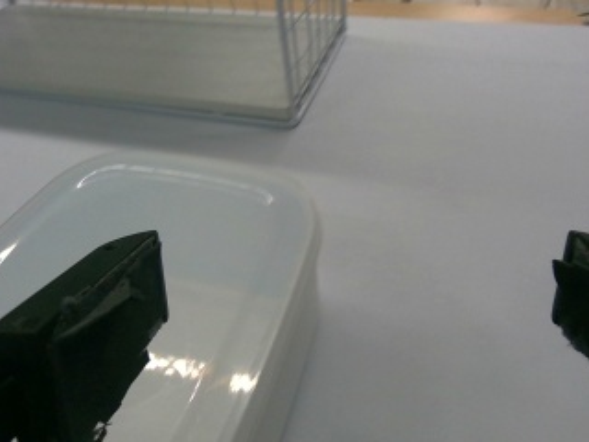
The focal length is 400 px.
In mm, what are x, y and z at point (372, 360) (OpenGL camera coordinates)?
(33, -59, -167)

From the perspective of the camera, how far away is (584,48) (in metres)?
0.31

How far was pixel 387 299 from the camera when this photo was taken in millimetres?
185

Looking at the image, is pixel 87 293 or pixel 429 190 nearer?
pixel 87 293

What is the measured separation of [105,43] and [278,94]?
0.663 ft

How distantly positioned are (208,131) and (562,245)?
0.23 m

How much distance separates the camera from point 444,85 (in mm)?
299

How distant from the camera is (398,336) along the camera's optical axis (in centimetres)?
17.2

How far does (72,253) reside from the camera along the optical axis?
0.745ft

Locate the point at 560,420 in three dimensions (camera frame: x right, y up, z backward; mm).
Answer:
(100, -75, -142)

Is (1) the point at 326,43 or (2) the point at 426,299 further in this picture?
(1) the point at 326,43

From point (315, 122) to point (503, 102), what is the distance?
0.447 feet

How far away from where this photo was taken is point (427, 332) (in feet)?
0.56

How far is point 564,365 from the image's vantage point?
15.4 centimetres

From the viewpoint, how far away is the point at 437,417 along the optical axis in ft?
0.49

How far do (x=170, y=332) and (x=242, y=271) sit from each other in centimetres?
4.4

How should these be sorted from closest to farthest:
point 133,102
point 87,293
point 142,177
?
1. point 87,293
2. point 142,177
3. point 133,102
